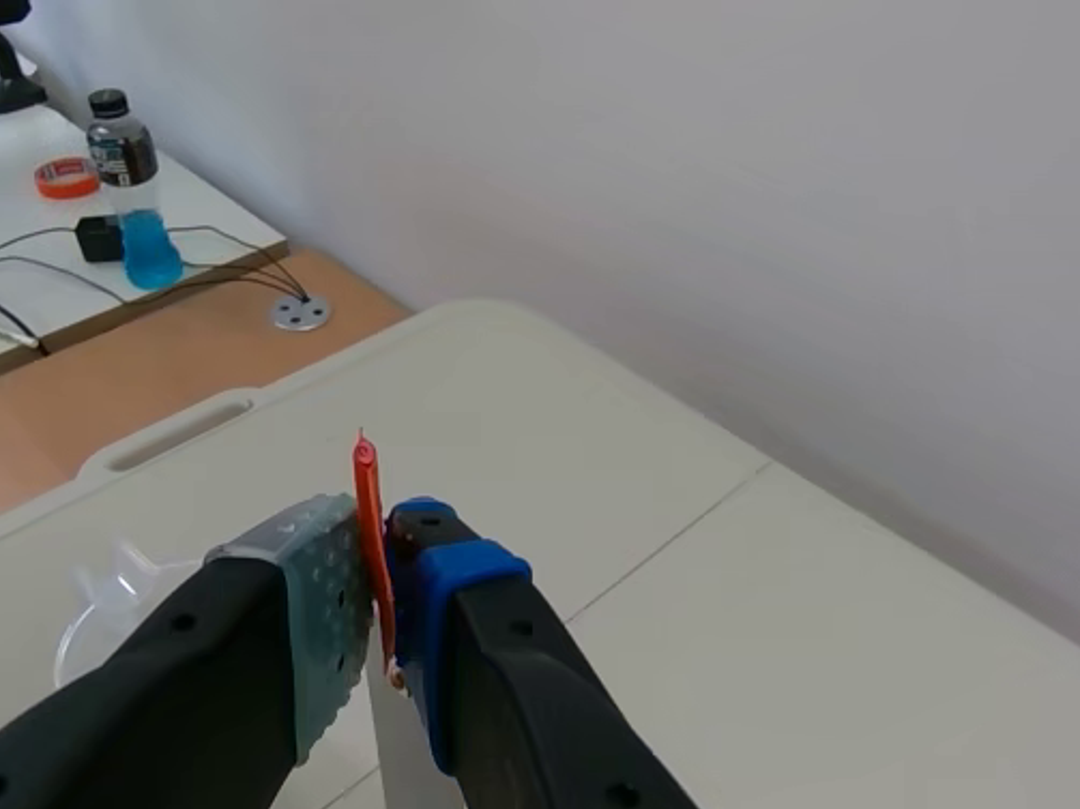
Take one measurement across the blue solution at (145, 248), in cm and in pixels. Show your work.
Physical size ≈ 9.3 cm
Edge pixels: (131, 211), (161, 287)
Size in pixels = √((161 − 131)² + (287 − 211)²) = 82 px
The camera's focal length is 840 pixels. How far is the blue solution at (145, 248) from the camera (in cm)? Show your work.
Distance from the camera = focal length × physical size / size in pixels = 840 × 9.3 / 82 = 95.3 cm
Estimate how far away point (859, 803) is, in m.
0.386
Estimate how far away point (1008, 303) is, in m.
0.520
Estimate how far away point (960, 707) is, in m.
0.421
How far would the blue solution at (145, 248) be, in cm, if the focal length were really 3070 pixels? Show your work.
Distance from the camera = focal length × physical size / size in pixels = 3070 × 9.3 / 82 = 348.2 cm
